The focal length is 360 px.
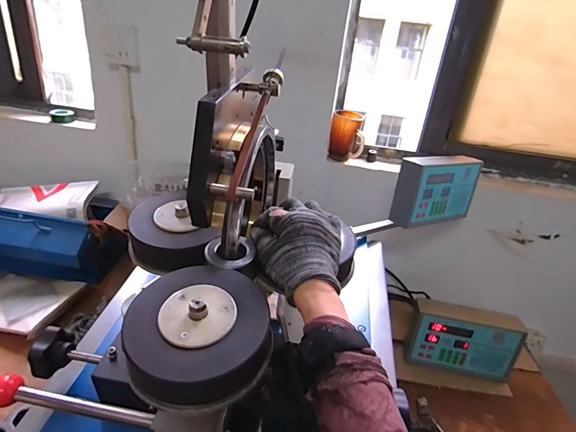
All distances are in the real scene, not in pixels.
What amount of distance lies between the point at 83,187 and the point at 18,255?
0.23 meters

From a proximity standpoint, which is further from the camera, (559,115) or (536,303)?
(536,303)

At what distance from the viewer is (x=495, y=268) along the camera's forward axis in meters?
1.09

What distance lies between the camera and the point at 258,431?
0.42 m

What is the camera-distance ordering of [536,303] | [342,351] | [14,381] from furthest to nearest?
[536,303] → [14,381] → [342,351]

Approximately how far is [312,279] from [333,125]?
649mm

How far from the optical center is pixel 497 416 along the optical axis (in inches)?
29.15

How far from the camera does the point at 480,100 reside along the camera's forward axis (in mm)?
920

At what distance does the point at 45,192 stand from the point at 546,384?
132.9cm

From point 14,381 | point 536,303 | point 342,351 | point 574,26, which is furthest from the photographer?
point 536,303

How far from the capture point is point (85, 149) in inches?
41.10

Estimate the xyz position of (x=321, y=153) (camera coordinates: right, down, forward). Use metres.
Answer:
(0.091, -0.169, 0.962)

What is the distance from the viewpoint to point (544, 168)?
950 millimetres

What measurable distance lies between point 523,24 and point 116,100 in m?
1.03

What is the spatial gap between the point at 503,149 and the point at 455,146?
0.12 m

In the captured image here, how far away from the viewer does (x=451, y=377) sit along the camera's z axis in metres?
0.82

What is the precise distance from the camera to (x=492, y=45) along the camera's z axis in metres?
0.87

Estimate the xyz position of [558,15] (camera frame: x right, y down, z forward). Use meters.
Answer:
(0.619, -0.458, 0.818)

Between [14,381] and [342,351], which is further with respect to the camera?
[14,381]

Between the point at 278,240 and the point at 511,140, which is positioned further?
the point at 511,140

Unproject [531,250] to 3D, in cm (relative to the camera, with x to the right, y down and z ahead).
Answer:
(66.3, 9.4, 97.4)

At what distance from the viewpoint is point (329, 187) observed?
98.1 cm

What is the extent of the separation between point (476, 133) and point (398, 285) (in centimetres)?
47.1
